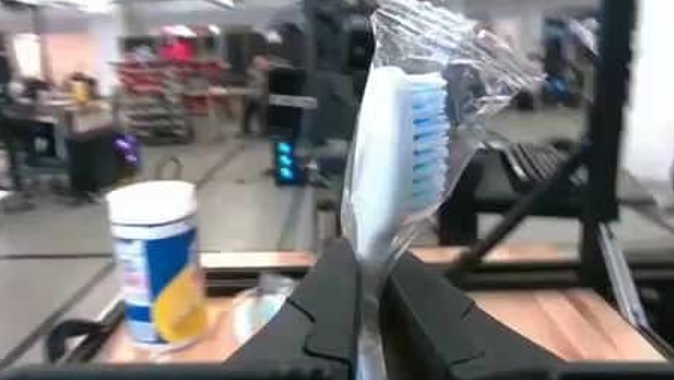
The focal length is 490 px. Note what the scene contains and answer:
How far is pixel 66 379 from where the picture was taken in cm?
3.4

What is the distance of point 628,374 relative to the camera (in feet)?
0.119

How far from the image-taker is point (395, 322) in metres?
0.083

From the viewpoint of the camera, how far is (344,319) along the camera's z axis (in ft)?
0.232

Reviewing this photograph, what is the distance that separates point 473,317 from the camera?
2.82 inches

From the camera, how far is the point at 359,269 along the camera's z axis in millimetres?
94

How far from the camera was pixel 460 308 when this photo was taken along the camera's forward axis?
0.074 m

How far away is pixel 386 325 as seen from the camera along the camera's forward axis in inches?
3.54

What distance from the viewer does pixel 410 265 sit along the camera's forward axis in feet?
0.307

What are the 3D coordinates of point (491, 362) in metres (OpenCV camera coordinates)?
(0.019, 0.021, 0.059)
